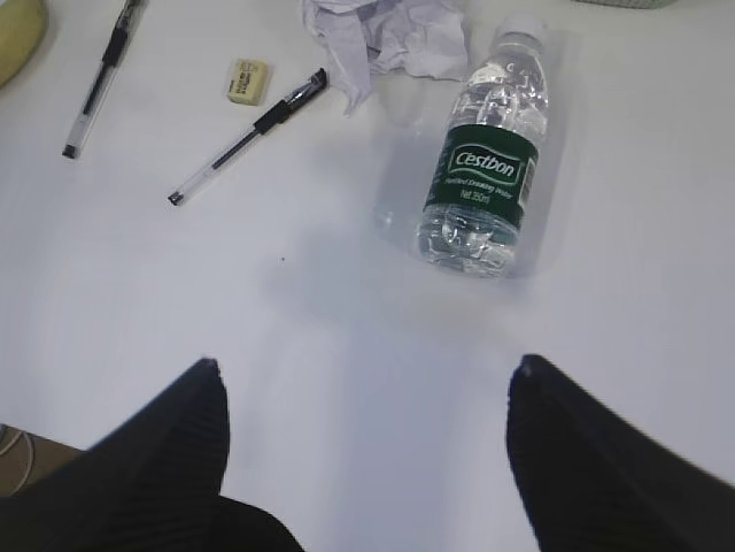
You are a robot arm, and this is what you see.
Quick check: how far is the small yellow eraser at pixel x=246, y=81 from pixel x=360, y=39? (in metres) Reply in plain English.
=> It's about 0.092 meters.
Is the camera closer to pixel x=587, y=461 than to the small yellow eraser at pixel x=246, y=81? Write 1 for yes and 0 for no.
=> 1
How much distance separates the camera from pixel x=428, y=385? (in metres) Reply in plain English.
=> Depth: 0.360 meters.
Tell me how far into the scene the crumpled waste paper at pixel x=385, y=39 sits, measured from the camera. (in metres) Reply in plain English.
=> About 0.422 meters from the camera.
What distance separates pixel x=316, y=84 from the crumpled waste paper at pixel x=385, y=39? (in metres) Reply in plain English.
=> About 0.061 meters, straight-line.
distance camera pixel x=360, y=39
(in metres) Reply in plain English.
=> Maybe 0.400 meters.
